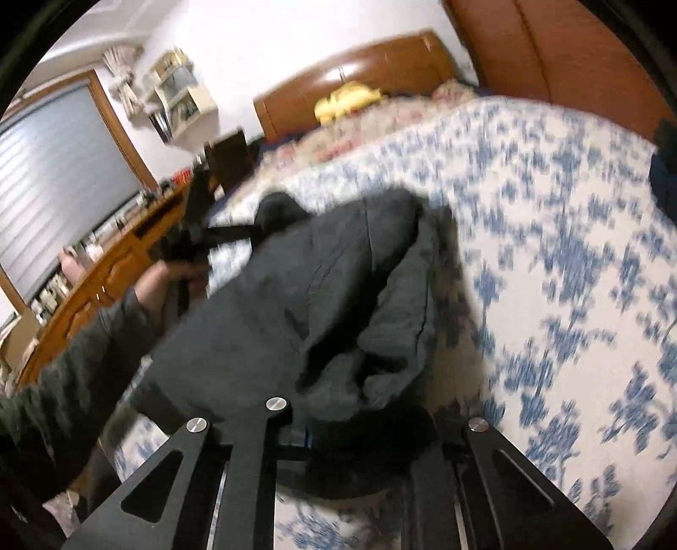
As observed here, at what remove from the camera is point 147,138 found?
1554 mm

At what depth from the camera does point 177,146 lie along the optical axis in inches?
67.47

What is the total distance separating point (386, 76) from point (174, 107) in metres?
1.660

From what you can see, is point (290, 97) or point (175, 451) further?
point (290, 97)

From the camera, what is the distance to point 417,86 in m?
1.287

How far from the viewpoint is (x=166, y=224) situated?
145.5 centimetres

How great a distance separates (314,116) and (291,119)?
0.173m

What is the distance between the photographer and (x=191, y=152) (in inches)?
70.32

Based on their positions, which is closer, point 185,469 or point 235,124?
point 185,469

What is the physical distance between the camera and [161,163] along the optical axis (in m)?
1.754

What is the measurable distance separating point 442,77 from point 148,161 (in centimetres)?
247.9

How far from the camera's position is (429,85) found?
1.266m

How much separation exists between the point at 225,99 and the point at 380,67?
1.194 metres

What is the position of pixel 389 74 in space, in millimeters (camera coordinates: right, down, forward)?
(338, -1423, 1277)

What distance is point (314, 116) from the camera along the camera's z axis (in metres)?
1.523

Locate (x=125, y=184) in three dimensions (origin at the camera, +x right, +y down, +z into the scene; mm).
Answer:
(-1749, -861, 1481)
